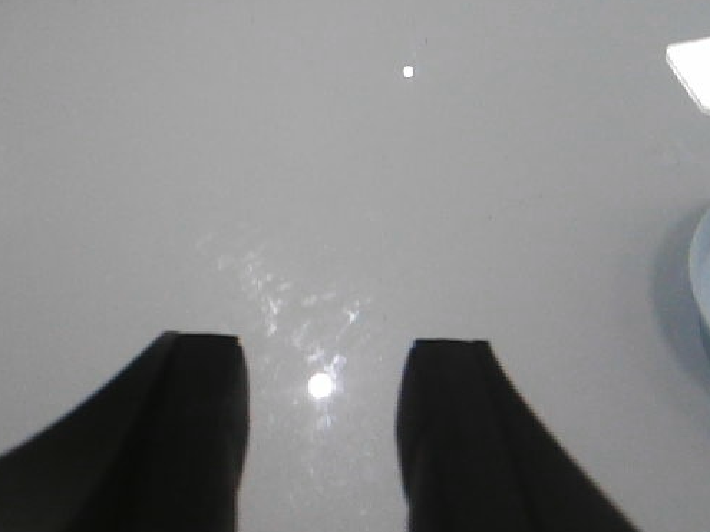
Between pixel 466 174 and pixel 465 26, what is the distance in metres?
0.185

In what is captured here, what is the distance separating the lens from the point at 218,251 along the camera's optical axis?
0.480 meters

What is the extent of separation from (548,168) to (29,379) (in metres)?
0.368

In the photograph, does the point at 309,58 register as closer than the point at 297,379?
No

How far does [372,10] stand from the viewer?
0.648 metres

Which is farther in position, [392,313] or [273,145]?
[273,145]

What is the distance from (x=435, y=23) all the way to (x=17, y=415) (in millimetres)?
458

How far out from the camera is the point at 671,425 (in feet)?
1.232

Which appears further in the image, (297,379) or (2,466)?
(297,379)

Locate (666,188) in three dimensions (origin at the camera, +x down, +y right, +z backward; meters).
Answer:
(-0.052, 0.205, -0.475)

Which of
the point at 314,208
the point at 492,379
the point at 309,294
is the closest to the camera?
the point at 492,379

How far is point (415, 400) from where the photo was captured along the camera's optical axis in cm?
10.1

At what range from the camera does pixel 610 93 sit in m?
0.540

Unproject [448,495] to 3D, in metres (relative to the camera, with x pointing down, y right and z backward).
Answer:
(0.025, 0.010, -0.080)

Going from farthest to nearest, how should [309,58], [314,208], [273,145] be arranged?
[309,58] → [273,145] → [314,208]

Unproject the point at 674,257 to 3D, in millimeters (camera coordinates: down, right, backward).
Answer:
(-6, 194, -440)

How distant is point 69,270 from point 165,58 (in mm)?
249

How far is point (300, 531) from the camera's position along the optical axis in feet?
1.179

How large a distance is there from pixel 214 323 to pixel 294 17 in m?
0.346

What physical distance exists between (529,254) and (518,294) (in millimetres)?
32

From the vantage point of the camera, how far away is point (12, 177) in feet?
1.812

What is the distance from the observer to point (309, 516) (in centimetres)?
36.3

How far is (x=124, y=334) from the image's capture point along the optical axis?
44.4cm
